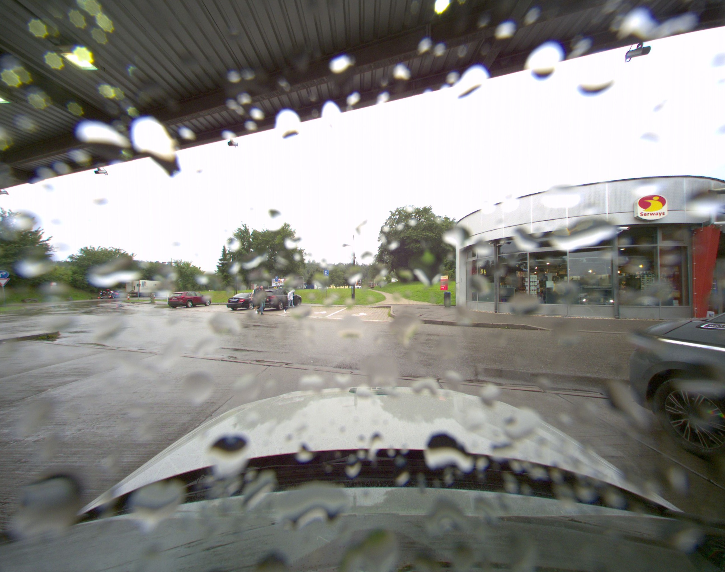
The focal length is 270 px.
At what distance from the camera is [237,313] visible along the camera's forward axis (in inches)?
736

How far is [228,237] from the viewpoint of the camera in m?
55.0

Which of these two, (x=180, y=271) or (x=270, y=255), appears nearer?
(x=270, y=255)

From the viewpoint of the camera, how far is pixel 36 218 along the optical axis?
40.8 meters

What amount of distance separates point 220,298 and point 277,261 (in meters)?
13.8

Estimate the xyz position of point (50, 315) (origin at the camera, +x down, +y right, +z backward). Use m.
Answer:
(4.70, -48.36, -41.41)

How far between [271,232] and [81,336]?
46.3 m

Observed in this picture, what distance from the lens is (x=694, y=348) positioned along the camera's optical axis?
2.38 meters

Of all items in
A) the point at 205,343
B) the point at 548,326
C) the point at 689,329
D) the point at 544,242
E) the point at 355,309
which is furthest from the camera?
the point at 355,309

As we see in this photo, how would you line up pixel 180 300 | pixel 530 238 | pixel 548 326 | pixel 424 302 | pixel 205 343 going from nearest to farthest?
pixel 205 343, pixel 548 326, pixel 530 238, pixel 424 302, pixel 180 300

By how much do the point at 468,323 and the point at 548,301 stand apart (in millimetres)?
5070

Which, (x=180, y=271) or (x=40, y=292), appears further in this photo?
(x=180, y=271)

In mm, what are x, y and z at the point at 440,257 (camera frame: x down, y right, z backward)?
(-4210, 11683, -43437)

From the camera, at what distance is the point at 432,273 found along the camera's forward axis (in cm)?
4216

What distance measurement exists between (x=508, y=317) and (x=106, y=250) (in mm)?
78881

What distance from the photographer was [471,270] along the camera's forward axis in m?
16.8

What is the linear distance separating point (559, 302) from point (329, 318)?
10667mm

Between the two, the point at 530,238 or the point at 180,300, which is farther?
the point at 180,300

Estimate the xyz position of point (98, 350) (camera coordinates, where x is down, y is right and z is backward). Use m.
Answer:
(1.64, -6.74, -6.80)

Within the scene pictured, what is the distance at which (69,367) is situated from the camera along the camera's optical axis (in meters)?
5.38

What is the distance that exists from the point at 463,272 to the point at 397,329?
909 cm

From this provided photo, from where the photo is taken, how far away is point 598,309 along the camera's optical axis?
36.5 feet

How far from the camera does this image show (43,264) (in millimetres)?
39633
